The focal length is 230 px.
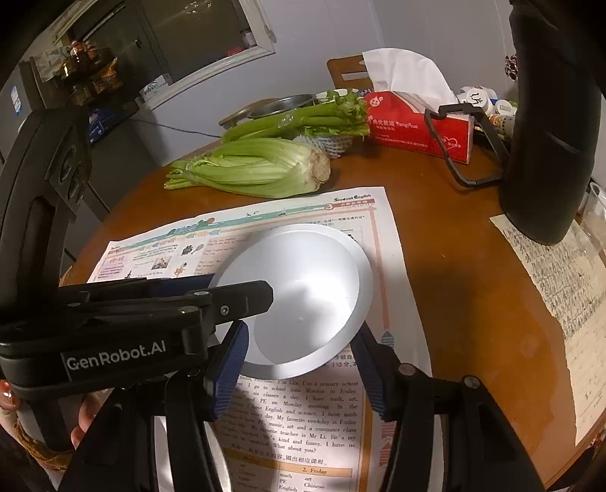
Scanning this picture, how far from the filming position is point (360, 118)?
220mm

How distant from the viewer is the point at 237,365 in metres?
0.094

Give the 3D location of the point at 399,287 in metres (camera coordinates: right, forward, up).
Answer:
(0.078, 0.171, -0.018)

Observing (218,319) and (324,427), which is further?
(324,427)

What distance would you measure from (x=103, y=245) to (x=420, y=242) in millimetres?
632

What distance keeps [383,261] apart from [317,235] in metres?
0.069

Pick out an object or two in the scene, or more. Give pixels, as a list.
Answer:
- handwritten sheet (557,280)

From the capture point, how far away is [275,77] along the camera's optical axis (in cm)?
95.3

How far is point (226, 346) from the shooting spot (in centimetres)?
9.3

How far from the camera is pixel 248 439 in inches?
4.92

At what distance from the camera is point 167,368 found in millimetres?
57

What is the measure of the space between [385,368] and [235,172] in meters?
0.292

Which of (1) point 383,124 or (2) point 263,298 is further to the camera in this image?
(1) point 383,124

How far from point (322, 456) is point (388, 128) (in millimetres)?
380

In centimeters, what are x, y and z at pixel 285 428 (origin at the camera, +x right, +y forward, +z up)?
(-1.0, 12.6, -10.8)

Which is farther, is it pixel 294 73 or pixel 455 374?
pixel 294 73

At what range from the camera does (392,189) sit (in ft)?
0.811

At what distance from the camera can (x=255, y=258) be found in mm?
171
